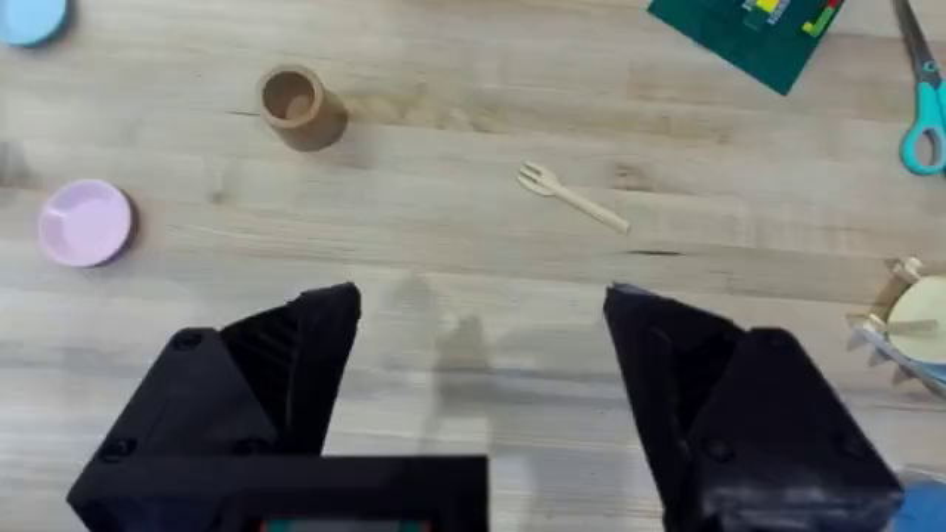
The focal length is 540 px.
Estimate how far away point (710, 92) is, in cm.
52.7
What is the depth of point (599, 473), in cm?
46.6
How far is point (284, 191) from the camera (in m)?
0.498
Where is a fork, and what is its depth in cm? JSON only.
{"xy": [571, 198], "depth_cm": 50.0}
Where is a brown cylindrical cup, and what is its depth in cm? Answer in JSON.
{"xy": [300, 108], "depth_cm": 48.6}
